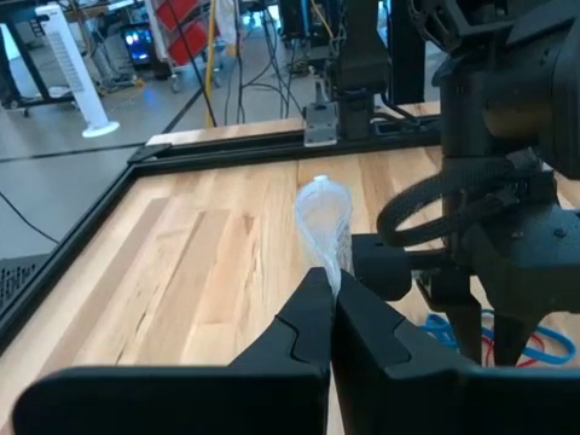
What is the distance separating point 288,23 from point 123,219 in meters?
3.455

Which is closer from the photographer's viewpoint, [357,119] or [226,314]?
[226,314]

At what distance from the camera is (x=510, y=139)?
0.645ft

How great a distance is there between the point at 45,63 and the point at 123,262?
441.8cm

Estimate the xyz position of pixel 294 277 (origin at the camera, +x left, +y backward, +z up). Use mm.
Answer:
(-4, -399, -61)

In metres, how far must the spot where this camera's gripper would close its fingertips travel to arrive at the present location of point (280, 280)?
0.291

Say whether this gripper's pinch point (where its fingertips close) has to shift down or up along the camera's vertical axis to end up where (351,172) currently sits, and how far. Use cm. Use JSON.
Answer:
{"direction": "up", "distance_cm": 8.4}

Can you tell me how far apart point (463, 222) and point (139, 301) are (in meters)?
0.327

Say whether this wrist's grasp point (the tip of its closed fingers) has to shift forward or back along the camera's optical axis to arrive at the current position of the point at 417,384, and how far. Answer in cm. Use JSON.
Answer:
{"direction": "back", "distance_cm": 6.1}

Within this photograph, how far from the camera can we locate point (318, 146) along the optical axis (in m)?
0.603

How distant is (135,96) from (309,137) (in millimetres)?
4140

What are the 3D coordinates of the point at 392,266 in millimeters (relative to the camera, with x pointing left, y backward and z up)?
(-62, -236, -30)

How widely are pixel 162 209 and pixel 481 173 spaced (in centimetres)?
45.0

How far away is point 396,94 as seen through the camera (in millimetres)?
924

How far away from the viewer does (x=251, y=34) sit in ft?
12.271

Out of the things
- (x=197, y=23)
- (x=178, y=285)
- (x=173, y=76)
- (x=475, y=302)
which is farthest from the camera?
(x=173, y=76)

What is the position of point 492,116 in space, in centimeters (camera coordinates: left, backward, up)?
(-10.4, -19.9, 5.2)

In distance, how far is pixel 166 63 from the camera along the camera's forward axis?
3.871 meters

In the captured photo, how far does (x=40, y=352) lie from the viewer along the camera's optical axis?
36.6 centimetres

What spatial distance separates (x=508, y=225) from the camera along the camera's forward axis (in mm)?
201

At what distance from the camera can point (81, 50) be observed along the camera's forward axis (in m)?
3.766

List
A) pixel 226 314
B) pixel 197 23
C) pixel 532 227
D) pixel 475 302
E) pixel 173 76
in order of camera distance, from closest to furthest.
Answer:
pixel 532 227, pixel 475 302, pixel 226 314, pixel 197 23, pixel 173 76

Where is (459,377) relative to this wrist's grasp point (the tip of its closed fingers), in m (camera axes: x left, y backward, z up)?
(-0.006, 0.071, 0.004)

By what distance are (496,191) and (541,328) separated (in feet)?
0.546

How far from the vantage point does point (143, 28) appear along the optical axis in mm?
3861

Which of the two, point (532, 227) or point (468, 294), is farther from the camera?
point (468, 294)

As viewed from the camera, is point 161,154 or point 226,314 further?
point 161,154
